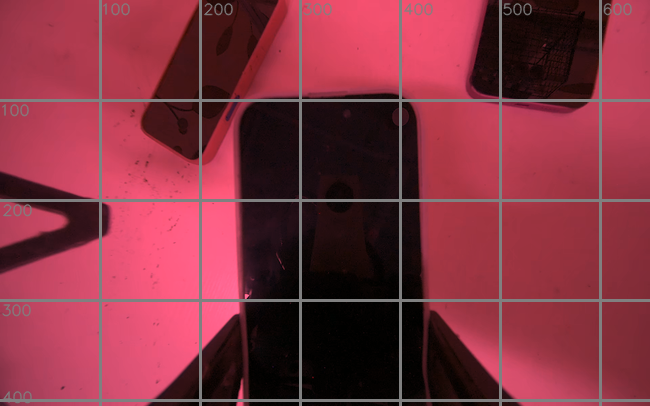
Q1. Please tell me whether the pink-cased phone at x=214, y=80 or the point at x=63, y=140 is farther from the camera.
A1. point at x=63, y=140

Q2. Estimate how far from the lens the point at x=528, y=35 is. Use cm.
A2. 15.1

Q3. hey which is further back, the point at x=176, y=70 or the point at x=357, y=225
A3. point at x=176, y=70

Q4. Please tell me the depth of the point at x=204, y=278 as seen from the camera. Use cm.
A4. 18.0

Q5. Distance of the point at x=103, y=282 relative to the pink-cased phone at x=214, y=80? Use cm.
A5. 18.7

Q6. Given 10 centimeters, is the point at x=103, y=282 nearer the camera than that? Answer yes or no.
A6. no

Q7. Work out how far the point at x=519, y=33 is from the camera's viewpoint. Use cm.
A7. 15.2

